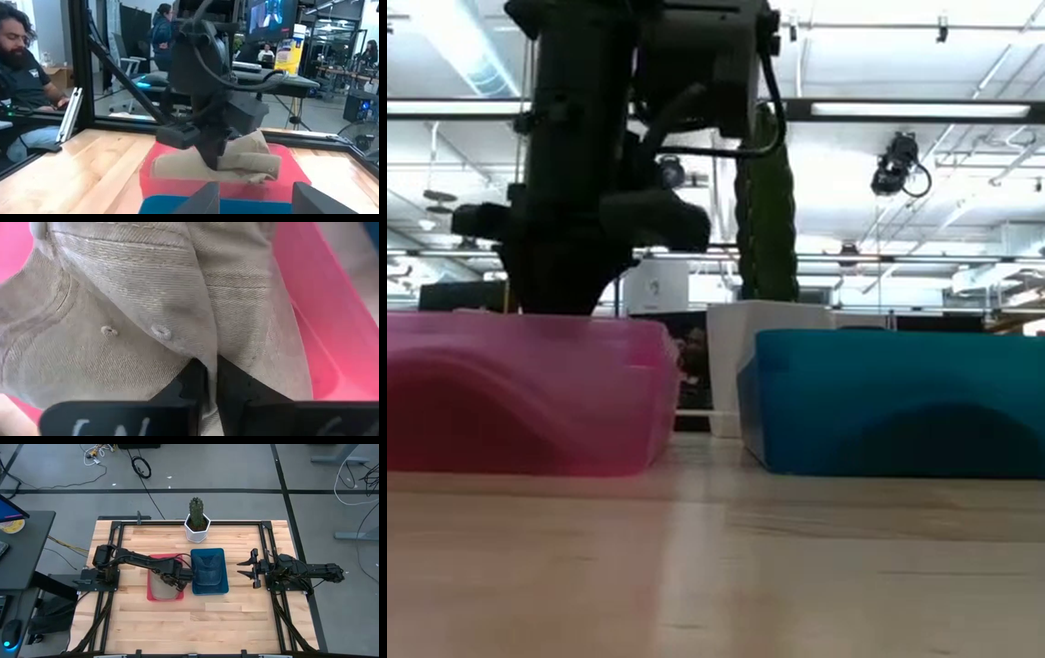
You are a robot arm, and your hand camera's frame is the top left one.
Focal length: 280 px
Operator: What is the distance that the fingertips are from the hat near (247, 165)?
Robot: 31.7 cm.
